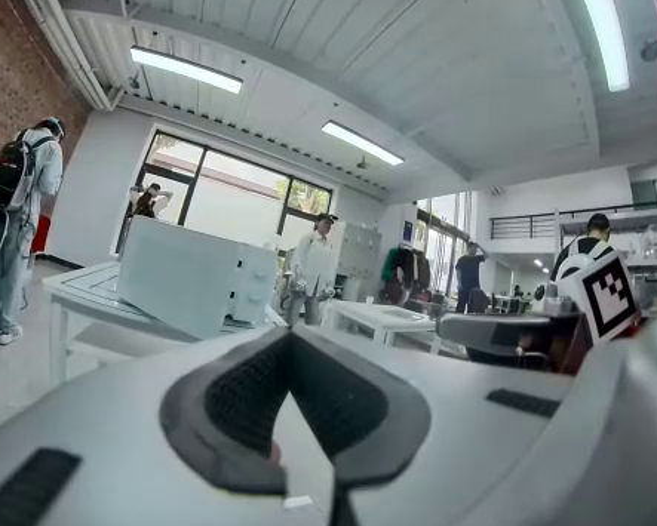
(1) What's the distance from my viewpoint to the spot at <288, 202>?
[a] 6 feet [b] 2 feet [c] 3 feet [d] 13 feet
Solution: [d]
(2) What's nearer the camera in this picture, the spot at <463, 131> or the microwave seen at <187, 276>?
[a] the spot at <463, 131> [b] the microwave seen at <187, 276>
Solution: [b]
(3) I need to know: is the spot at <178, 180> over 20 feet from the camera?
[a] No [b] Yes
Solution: [a]
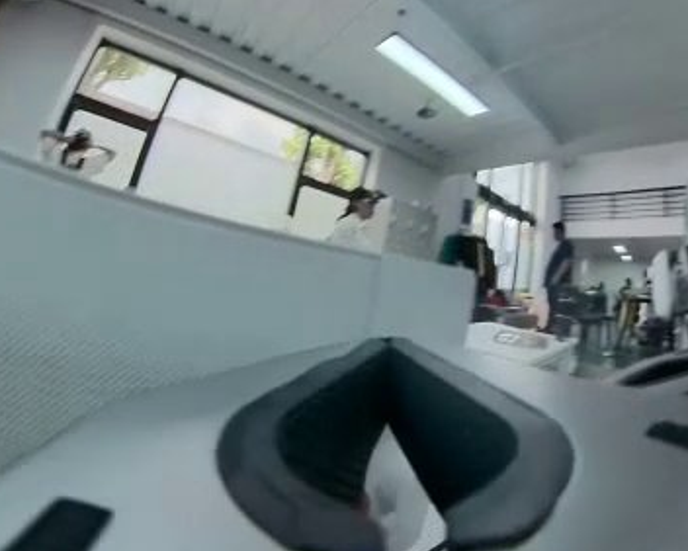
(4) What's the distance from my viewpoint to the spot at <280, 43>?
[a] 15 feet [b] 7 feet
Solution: [b]
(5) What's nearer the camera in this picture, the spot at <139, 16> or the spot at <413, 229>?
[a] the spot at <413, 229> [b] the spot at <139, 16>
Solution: [b]
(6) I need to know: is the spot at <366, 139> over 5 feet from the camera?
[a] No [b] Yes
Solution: [b]
